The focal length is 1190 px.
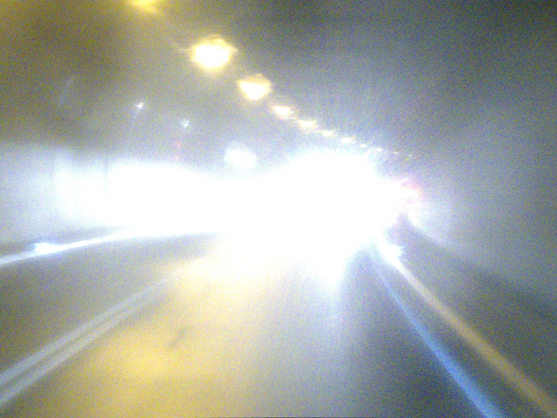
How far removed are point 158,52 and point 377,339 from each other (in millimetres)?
19623

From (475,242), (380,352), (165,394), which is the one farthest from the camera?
(475,242)

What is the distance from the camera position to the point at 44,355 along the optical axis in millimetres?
10540

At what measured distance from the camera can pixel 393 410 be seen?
827 cm

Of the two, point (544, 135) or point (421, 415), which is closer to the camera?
point (421, 415)

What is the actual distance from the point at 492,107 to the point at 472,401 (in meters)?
12.0

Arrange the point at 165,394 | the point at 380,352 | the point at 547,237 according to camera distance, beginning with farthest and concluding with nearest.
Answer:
the point at 547,237 > the point at 380,352 > the point at 165,394

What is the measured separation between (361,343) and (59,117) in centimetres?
2202

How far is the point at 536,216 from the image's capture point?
1564 cm

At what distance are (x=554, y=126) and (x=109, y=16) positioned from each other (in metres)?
11.9

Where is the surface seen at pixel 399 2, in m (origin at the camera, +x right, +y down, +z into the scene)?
(2.35, -3.96, 23.06)

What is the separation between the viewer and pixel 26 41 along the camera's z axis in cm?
2661

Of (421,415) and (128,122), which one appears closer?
(421,415)

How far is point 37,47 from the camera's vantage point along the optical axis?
2783 cm

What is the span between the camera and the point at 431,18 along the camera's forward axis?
77.2ft

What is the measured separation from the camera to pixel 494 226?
19843 millimetres

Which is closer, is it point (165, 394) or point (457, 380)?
point (165, 394)

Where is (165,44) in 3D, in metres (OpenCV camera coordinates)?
(-2.76, -4.00, 29.17)

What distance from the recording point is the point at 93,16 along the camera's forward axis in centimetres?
2429

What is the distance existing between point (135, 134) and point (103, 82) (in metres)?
7.11

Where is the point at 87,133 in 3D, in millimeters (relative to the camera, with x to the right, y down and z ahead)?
(-5745, -2249, 36013)

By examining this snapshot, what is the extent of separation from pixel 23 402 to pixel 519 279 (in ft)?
29.5

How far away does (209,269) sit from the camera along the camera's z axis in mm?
21998
